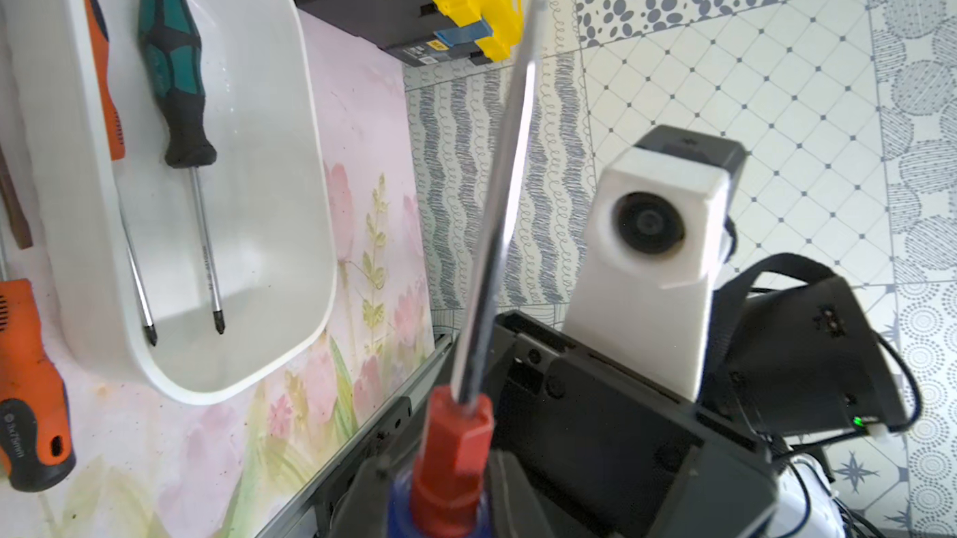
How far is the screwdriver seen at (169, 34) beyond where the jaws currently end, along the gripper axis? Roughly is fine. Roughly 22 centimetres.
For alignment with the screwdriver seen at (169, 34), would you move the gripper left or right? Left.
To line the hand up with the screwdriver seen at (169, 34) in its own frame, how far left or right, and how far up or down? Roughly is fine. 15 centimetres to the left, 6 centimetres up.
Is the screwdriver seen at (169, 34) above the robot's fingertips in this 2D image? Yes.
